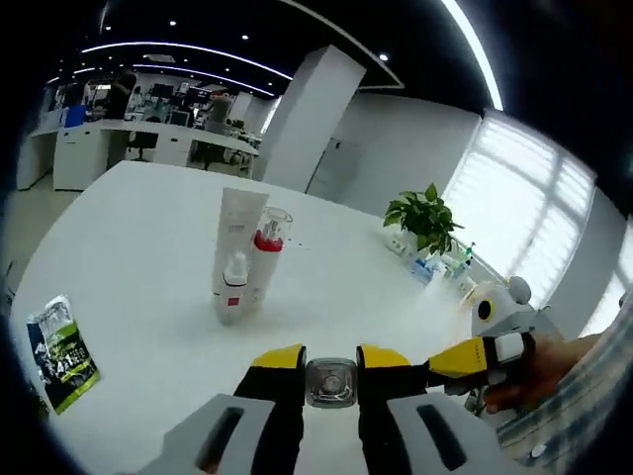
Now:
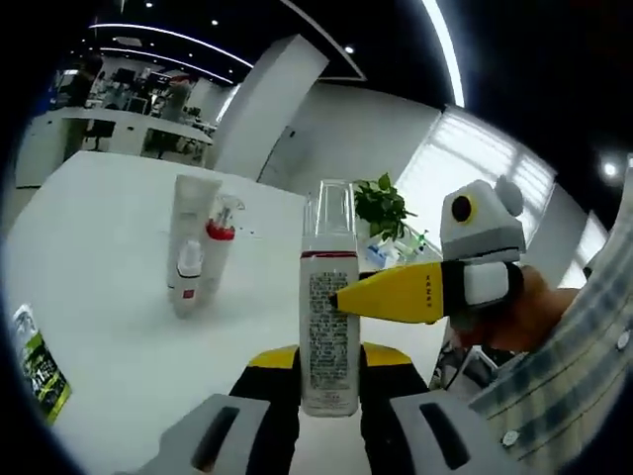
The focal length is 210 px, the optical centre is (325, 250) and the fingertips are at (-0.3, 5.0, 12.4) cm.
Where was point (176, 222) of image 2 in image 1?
[223, 233]
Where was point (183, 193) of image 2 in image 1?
[229, 206]
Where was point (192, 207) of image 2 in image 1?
[239, 219]
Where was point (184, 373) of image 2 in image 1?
[222, 376]
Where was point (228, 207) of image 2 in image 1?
[276, 219]
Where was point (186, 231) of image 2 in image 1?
[233, 242]
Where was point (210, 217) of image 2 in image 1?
[257, 228]
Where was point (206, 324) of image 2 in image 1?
[251, 331]
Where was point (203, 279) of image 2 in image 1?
[249, 288]
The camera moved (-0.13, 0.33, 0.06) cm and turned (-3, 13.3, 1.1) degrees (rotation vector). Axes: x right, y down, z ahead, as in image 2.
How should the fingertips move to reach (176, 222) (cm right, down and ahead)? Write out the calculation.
Same point in image 1: (223, 233)
Lens distortion: too large to triangulate
Depth ~ 19.0 cm
Right of the camera ~ -16.8 cm
Down from the camera ~ -3.2 cm
Offset = (right, down, depth) - fingertips = (-16.8, -3.2, 19.0) - (-0.3, 5.0, 12.4) = (-16.5, -8.2, 6.6) cm
If I closed now, would that point be between the fingertips? no
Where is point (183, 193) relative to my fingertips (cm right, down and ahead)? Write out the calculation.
Same point in image 1: (229, 206)
Lens distortion: too large to triangulate
Depth ~ 18.0 cm
Right of the camera ~ -15.2 cm
Down from the camera ~ -6.1 cm
Offset = (right, down, depth) - fingertips = (-15.2, -6.1, 18.0) - (-0.3, 5.0, 12.4) = (-14.9, -11.1, 5.6) cm
If I closed now, would that point be between the fingertips? no
